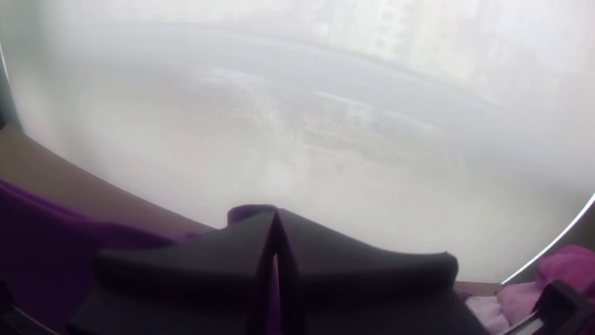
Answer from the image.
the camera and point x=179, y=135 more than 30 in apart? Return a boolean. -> false
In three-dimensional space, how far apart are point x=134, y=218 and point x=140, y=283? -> approximately 13.9 in
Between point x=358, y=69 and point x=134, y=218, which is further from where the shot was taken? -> point x=358, y=69
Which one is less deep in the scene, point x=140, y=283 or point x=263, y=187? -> point x=140, y=283
